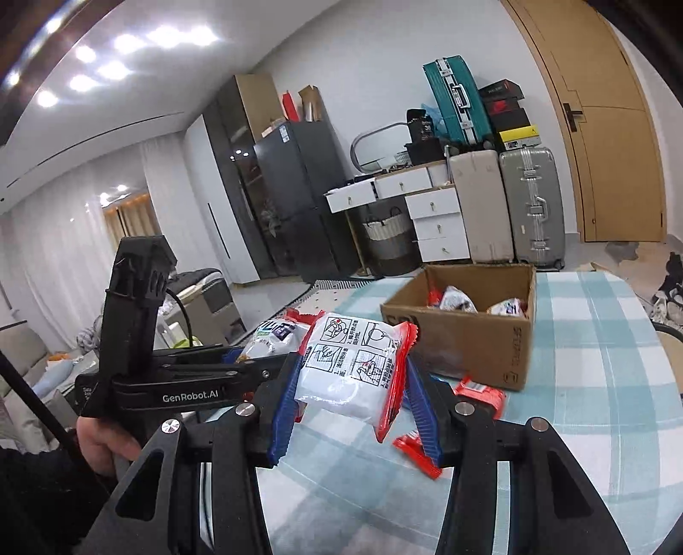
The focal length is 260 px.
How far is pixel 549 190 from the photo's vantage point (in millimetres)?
1077

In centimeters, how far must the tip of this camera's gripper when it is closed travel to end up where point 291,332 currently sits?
6.6

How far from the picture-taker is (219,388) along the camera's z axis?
0.126m

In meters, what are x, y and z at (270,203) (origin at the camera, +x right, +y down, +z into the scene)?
(-0.832, -0.926, 2.430)

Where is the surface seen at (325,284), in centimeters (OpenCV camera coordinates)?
(-25.4, -10.6, 232.5)

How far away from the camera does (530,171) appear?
1.095 m

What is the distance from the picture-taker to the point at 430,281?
0.448 meters

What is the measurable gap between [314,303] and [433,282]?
1.640m

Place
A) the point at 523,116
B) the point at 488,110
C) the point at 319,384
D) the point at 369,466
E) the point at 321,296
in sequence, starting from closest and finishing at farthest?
1. the point at 319,384
2. the point at 369,466
3. the point at 523,116
4. the point at 488,110
5. the point at 321,296

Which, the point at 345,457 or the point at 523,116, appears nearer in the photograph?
the point at 345,457

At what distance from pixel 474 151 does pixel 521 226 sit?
53.4 centimetres

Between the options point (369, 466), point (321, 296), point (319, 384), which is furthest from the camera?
point (321, 296)

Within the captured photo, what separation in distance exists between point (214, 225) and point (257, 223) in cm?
92.4

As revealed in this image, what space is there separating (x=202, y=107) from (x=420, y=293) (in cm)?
360.6

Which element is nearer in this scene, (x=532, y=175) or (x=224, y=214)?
(x=532, y=175)

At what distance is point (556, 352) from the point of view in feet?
0.918

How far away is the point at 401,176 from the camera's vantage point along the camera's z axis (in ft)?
5.184

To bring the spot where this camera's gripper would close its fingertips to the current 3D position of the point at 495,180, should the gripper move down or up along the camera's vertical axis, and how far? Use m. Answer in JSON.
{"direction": "up", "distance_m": 0.710}

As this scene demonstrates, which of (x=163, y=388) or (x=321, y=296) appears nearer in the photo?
(x=163, y=388)

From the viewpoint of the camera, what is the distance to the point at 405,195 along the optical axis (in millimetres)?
1635

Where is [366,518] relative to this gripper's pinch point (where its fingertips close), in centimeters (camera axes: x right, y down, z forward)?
(1.1, 17.5, 5.4)

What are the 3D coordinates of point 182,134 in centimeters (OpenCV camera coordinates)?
(-246.2, -232.7, 263.9)

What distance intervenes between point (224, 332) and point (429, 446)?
79.09 inches

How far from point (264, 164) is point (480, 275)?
7.586 feet

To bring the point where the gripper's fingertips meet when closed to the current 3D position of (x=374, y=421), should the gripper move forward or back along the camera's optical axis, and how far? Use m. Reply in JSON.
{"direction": "back", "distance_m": 0.032}

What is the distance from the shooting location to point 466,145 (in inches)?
51.16

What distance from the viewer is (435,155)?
1454 mm
